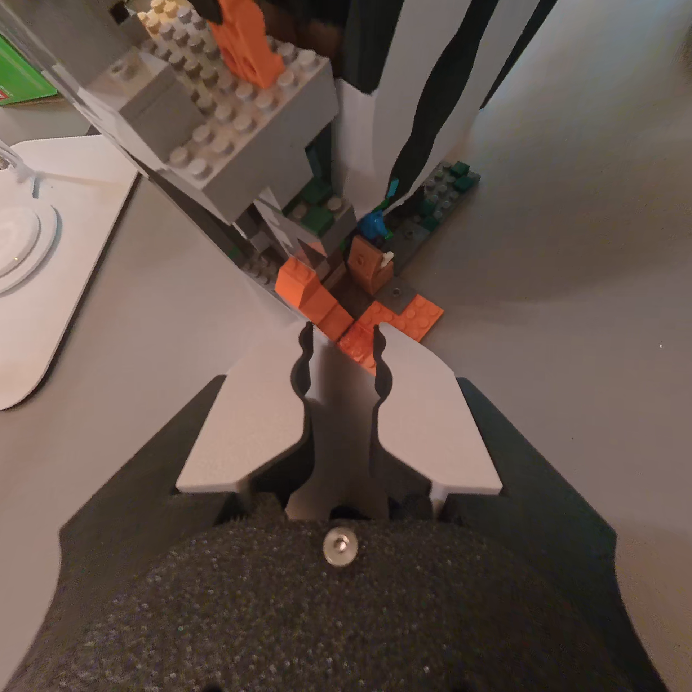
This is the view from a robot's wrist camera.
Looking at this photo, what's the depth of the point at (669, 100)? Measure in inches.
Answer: approximately 6.4 inches
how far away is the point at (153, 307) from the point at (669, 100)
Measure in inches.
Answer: approximately 12.8 inches
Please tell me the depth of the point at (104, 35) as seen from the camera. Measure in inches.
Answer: approximately 2.5 inches
